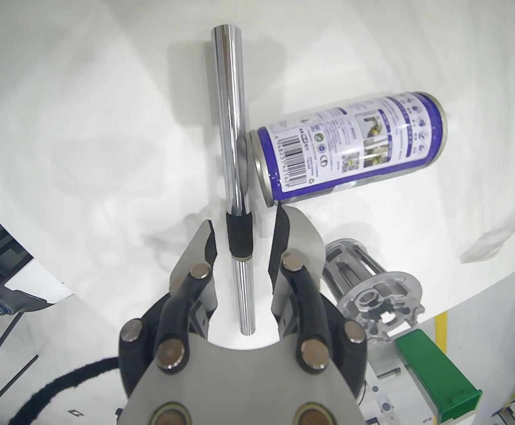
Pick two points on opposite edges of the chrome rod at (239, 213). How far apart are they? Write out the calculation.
True span ≈ 22.5 cm
Edge pixels: (225, 24), (249, 335)
Apparent span = sqrt((249 - 225)^2 + (335 - 24)^2) = 312 px
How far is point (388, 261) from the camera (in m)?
0.177
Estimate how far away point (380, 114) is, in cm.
9.1
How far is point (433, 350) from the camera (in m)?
1.022
